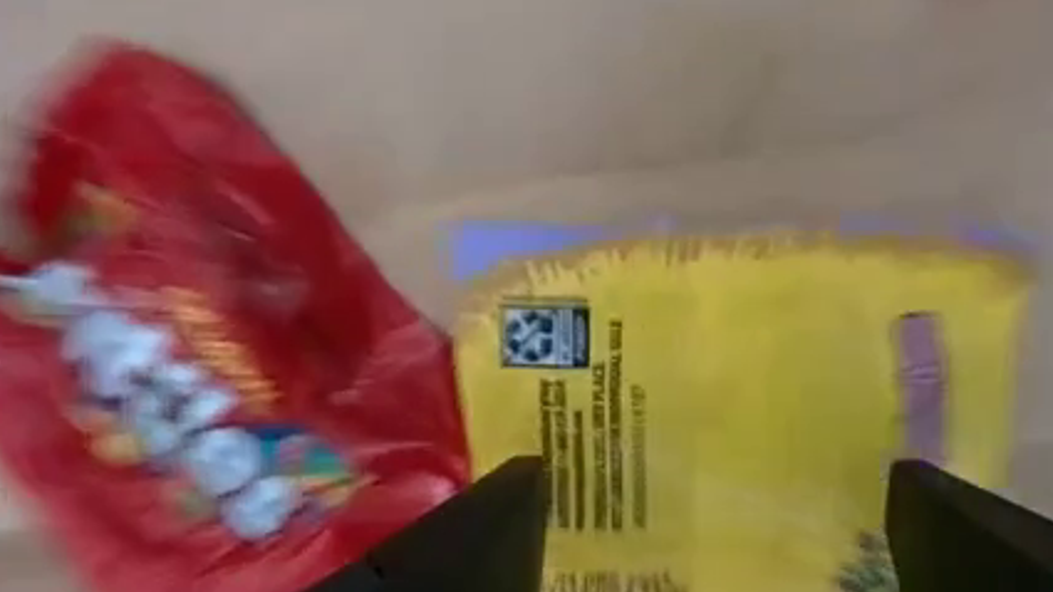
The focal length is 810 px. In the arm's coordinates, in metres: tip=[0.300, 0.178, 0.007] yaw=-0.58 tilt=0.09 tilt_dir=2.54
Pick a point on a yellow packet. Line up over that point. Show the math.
Yellow packet: pixel (732, 476)
Going straight down, the gripper lands at: (722, 445)
Gap right in the picture ≈ 0.002 m
Gap up in the picture ≈ -0.005 m
Picture right, in the arm's axes = (cos(yaw), sin(yaw)) = (cos(-0.58), sin(-0.58)) = (0.836, -0.548)
Picture up, in the arm's axes = (-sin(yaw), cos(yaw)) = (0.548, 0.836)
Move = gap right × picture right + gap up × picture up = 0.002 × (0.836, -0.548) + (-0.005) × (0.548, 0.836) = (-0.001, -0.005) m
New position = tip + move = (0.300, 0.178) + (-0.001, -0.005) = (0.299, 0.173) m
Length of the move = √((-0.001)² + (-0.005)²) = 0.005 m
Lined up already (within 0.02 m)? 0.005 < 0.02, so yes
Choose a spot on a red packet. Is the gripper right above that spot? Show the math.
Red packet: pixel (174, 429)
Going straight down, the gripper lands at: (722, 445)
Gap right in the picture ≈ -0.079 m
Gap up in the picture ≈ 0.003 m
Picture right, in the arm's axes = (cos(yaw), sin(yaw)) = (cos(-0.58), sin(-0.58)) = (0.836, -0.548)
Picture up, in the arm's axes = (-sin(yaw), cos(yaw)) = (0.548, 0.836)
Move = gap right × picture right + gap up × picture up = -0.079 × (0.836, -0.548) + 0.003 × (0.548, 0.836) = (-0.064, 0.046) m
New position = tip + move = (0.300, 0.178) + (-0.064, 0.046) = (0.236, 0.224) m
Length of the move = √((-0.064)² + 0.046²) = 0.079 m
Lined up (within 0.02 m)? 0.079 ≥ 0.02, so no
